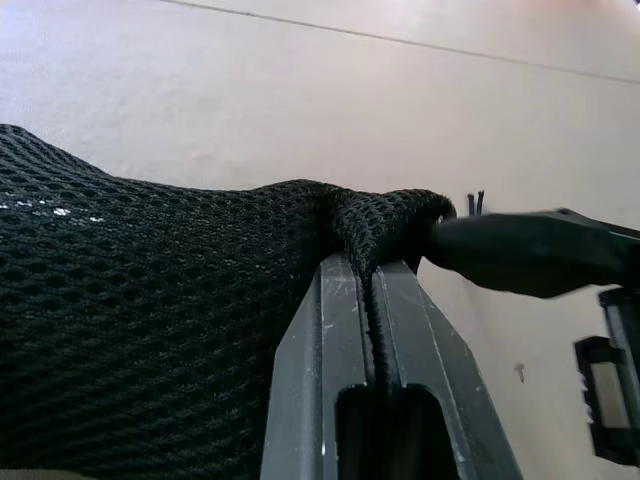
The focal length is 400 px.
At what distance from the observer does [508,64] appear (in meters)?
0.309

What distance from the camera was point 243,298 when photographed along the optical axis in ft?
0.267

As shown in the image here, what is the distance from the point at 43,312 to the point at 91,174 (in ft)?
0.121

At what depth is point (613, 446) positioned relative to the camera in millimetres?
110

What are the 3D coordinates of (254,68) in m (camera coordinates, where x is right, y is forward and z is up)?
(-0.032, 0.192, 0.085)

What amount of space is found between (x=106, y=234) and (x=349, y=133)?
14.3 cm

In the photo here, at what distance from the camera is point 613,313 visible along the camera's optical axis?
0.115m

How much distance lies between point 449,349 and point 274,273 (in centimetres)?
4.0

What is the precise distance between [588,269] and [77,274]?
0.120 meters

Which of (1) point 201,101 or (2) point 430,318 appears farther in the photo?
(1) point 201,101

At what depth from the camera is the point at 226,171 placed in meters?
0.161

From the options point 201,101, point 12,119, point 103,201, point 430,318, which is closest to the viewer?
point 430,318

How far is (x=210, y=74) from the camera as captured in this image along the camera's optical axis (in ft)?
0.587

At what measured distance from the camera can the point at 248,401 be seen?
0.074m

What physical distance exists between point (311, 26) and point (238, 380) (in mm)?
215

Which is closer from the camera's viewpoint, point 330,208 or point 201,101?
point 330,208

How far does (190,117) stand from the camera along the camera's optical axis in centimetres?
16.5

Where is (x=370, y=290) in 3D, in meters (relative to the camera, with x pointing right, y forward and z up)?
(0.009, 0.072, -0.009)

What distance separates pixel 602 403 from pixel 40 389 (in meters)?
0.145

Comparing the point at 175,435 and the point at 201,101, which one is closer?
the point at 175,435

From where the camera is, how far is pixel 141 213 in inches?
3.45

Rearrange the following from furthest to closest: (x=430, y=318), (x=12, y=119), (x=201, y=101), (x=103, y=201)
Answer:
(x=201, y=101) → (x=12, y=119) → (x=103, y=201) → (x=430, y=318)

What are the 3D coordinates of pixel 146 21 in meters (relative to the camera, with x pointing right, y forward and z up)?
(-0.079, 0.177, 0.101)
